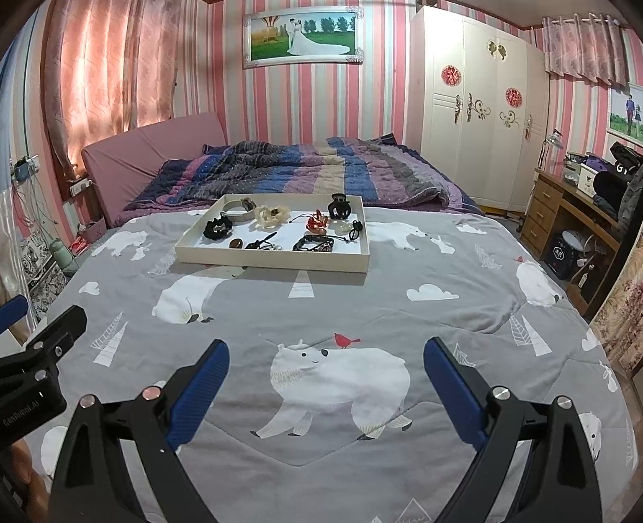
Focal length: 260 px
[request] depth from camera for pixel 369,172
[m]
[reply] 1.547
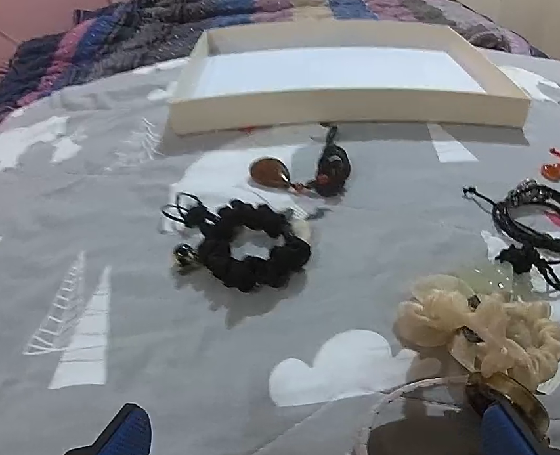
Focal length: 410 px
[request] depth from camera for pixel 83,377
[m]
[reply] 0.184
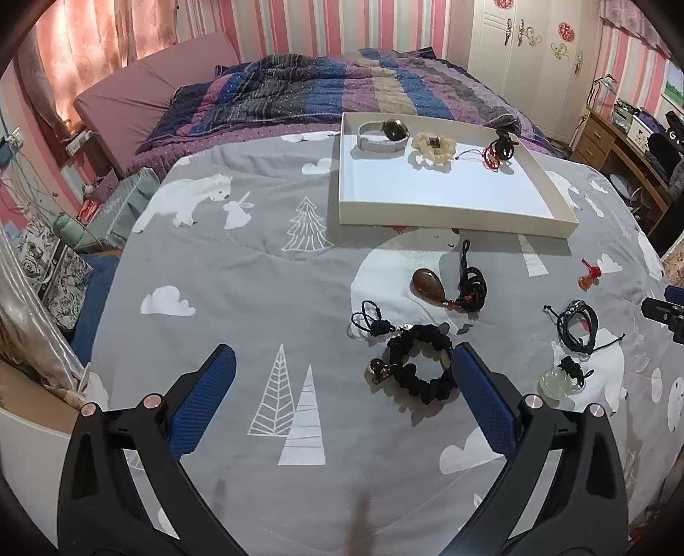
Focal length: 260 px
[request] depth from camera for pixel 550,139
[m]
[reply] 1.956
